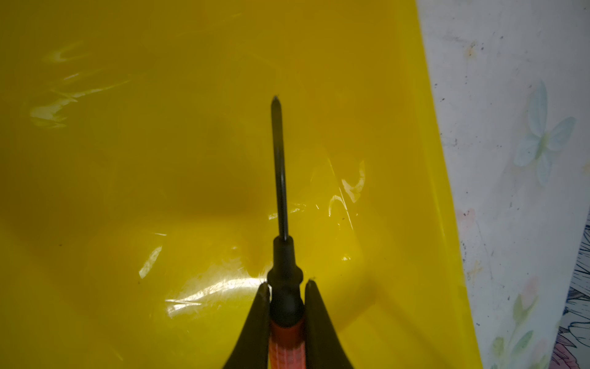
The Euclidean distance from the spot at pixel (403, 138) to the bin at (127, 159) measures 5 inches.
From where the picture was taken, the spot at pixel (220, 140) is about 5 inches away.
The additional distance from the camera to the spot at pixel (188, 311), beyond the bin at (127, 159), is 1 inch.
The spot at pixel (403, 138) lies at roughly 3 inches from the camera.
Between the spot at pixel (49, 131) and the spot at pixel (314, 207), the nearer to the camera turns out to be the spot at pixel (49, 131).
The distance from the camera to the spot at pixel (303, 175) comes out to 5 inches.
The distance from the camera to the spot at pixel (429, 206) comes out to 3 inches.
